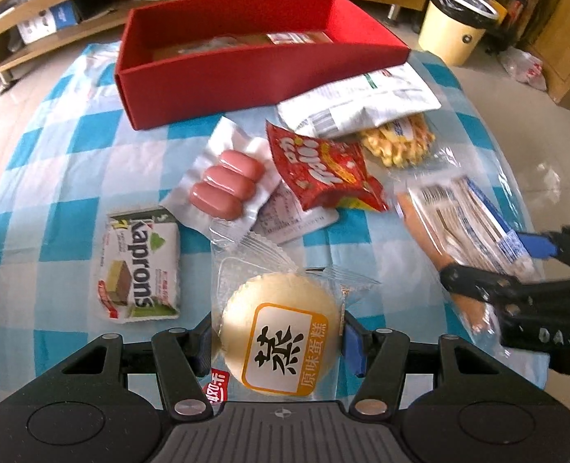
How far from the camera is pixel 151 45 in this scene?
1.058ft

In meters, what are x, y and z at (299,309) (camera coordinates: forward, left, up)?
(0.115, -0.006, -0.030)

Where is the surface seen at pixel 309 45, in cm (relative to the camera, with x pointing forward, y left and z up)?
(23.2, -2.2, 16.3)

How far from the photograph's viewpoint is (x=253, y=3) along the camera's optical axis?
0.322 m

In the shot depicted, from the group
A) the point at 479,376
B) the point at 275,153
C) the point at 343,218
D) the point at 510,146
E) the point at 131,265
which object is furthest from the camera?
the point at 510,146

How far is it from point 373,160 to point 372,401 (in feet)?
0.780

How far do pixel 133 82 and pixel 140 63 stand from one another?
0.317 ft

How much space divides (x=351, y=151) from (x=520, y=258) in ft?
0.540

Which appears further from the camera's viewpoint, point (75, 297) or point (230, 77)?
point (230, 77)

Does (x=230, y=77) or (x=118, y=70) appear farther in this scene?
(x=230, y=77)

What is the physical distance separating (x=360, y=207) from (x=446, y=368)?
0.182 metres

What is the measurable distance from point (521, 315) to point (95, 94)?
1.385 feet

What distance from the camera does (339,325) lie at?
0.121 m

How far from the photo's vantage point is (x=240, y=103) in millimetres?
271

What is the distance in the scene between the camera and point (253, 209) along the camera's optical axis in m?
0.216

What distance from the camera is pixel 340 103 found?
242 mm

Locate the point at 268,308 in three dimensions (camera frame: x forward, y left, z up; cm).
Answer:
(11.4, 0.6, -2.9)

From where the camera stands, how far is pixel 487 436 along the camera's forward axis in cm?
4.2

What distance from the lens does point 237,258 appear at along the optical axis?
0.436 feet

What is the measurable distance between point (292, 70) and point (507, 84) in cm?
122.2

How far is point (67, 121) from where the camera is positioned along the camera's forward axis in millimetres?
261

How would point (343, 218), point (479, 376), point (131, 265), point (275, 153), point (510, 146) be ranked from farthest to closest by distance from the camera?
1. point (510, 146)
2. point (343, 218)
3. point (275, 153)
4. point (131, 265)
5. point (479, 376)

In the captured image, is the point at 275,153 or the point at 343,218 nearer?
the point at 275,153
